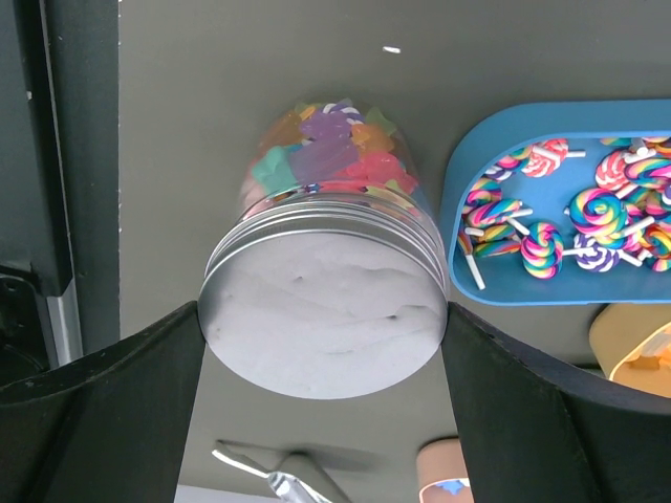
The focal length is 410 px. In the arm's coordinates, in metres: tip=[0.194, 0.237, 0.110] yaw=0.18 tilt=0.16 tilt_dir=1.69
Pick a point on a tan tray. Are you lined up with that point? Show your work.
Tan tray: at (630, 334)
Where the gripper would land: (325, 310)
Gap right in the picture ≈ 0.193 m
Gap up in the picture ≈ -0.090 m
Picture right, in the arm's axes = (cos(yaw), sin(yaw)) = (cos(0.18), sin(0.18)) = (0.984, 0.179)
Picture up, in the arm's axes = (-sin(yaw), cos(yaw)) = (-0.179, 0.984)
Move = gap right · picture right + gap up · picture up = 0.193 · (0.984, 0.179) + (-0.090) · (-0.179, 0.984) = (0.206, -0.054) m
Target = tip + move = (0.194, 0.237) + (0.206, -0.054) = (0.400, 0.183) m
Length of the move = √(0.206² + (-0.054)²) = 0.213 m
Lined up (within 0.02 m)? 0.213 ≥ 0.02, so no
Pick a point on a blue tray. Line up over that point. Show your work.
Blue tray: at (514, 128)
Where the gripper would land: (325, 310)
Gap right in the picture ≈ 0.081 m
Gap up in the picture ≈ 0.040 m
Picture right, in the arm's axes = (cos(yaw), sin(yaw)) = (cos(0.18), sin(0.18)) = (0.984, 0.179)
Picture up, in the arm's axes = (-sin(yaw), cos(yaw)) = (-0.179, 0.984)
Move = gap right · picture right + gap up · picture up = 0.081 · (0.984, 0.179) + 0.040 · (-0.179, 0.984) = (0.073, 0.054) m
Target = tip + move = (0.194, 0.237) + (0.073, 0.054) = (0.267, 0.291) m
Length of the move = √(0.073² + 0.054²) = 0.091 m
Already lined up (within 0.02 m)? 0.091 ≥ 0.02, so no
